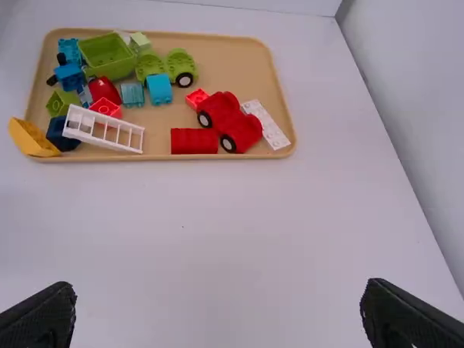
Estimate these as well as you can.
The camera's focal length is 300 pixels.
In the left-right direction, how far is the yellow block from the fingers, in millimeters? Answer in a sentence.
That's 221 mm to the left.
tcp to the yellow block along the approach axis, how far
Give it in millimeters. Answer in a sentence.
It's 273 mm.
